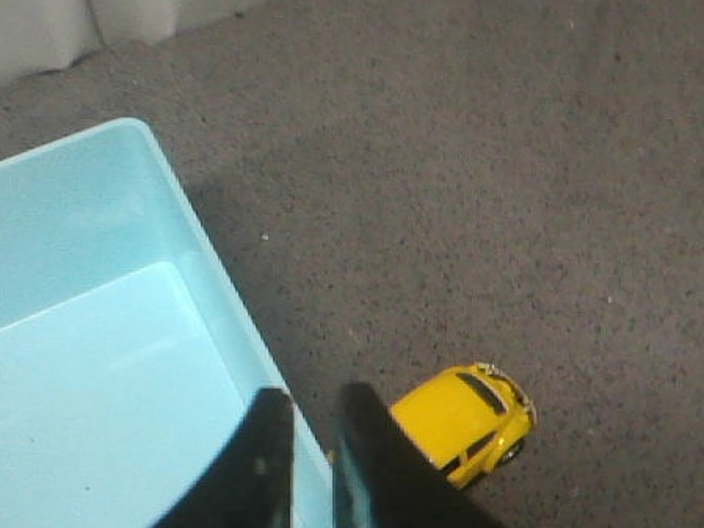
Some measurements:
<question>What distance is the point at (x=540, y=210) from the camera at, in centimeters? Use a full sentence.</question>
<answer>The z-distance from the camera to the point at (x=540, y=210) is 45.4 centimeters.</answer>
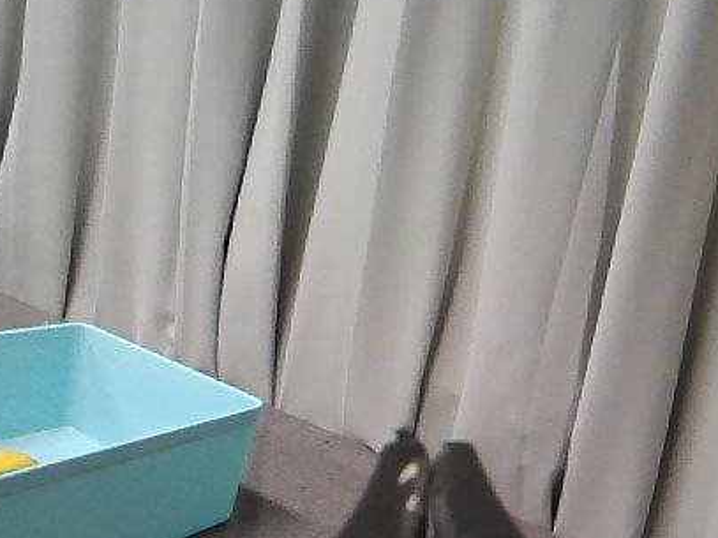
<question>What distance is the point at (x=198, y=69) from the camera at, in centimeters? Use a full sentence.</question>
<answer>The z-distance from the camera to the point at (x=198, y=69) is 95.2 centimeters.</answer>
